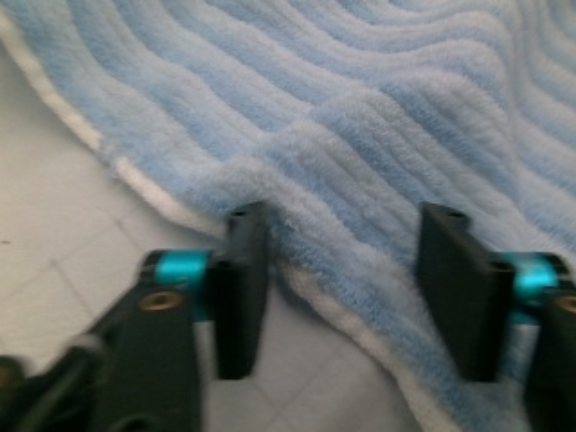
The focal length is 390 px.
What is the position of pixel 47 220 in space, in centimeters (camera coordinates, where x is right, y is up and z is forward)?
(-7.2, -0.1, 12.0)

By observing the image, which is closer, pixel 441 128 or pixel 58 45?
pixel 441 128

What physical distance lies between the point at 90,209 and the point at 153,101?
3.9 cm

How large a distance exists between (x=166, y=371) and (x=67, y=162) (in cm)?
10.3

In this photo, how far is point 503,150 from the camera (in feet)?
0.363

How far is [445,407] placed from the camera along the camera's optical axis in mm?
78

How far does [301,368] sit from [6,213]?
100 millimetres

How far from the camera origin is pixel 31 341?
102mm

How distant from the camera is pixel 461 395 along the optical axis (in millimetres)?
78

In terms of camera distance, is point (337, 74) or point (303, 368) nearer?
point (303, 368)

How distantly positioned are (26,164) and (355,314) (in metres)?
0.116

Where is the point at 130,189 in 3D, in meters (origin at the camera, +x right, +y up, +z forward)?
(-0.046, 0.008, 0.118)

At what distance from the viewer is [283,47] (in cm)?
15.0

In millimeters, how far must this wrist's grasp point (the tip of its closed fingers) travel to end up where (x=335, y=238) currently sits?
18

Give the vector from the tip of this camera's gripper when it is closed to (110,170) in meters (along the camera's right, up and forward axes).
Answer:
(-0.070, 0.022, 0.010)

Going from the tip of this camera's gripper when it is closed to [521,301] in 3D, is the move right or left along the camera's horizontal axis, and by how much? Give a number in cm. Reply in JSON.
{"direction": "right", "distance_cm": 2.7}

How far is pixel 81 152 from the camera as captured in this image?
134 mm

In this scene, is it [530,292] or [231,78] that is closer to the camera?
[530,292]

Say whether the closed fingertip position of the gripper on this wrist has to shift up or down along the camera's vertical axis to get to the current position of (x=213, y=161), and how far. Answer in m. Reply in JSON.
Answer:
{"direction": "up", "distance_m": 0.023}

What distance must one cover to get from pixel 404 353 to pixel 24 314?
98mm

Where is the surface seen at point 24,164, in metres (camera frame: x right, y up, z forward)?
(-0.086, 0.017, 0.131)

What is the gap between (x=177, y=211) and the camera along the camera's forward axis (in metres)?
0.100

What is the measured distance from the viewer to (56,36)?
134 millimetres

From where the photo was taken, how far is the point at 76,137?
0.137 m

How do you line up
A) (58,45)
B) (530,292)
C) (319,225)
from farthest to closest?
1. (58,45)
2. (319,225)
3. (530,292)

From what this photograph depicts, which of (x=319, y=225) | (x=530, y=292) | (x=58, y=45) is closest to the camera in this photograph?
(x=530, y=292)
